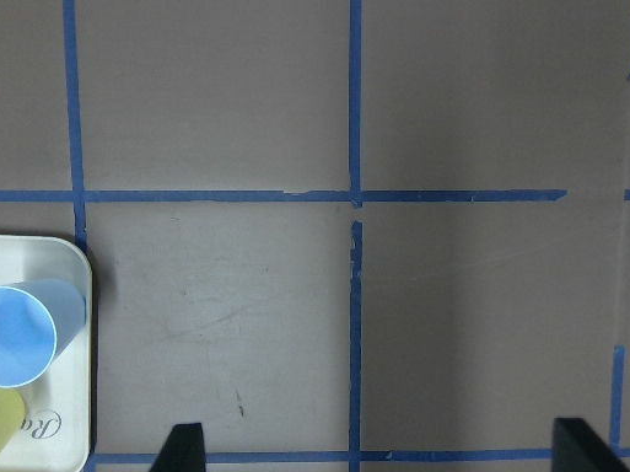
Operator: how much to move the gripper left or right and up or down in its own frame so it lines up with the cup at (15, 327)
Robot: 28.1 centimeters left, then 6.2 centimeters down
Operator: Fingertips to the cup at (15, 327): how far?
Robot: 42.5 centimeters
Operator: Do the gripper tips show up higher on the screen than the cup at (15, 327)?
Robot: no
